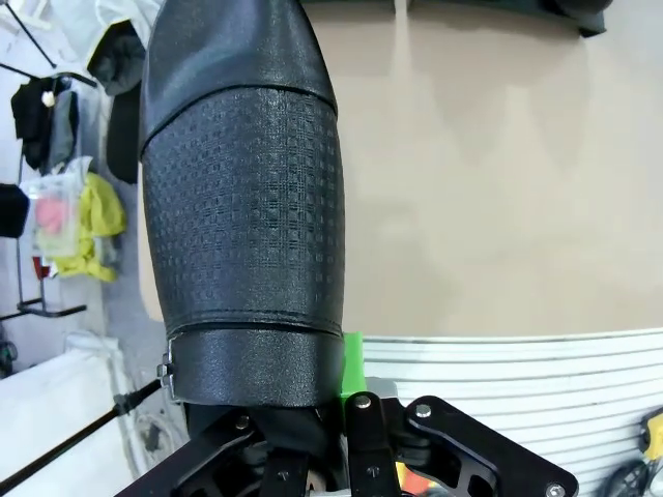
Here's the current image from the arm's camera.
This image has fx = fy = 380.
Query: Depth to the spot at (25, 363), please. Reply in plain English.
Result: The spot at (25, 363) lies at roughly 1548 millimeters from the camera.
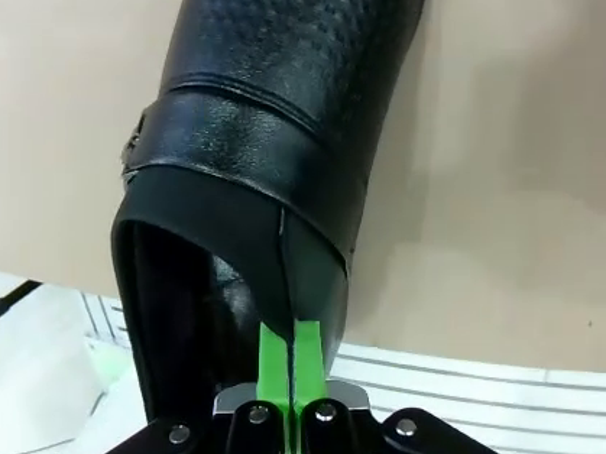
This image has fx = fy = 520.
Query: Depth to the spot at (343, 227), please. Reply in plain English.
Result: The spot at (343, 227) lies at roughly 146 millimeters from the camera.
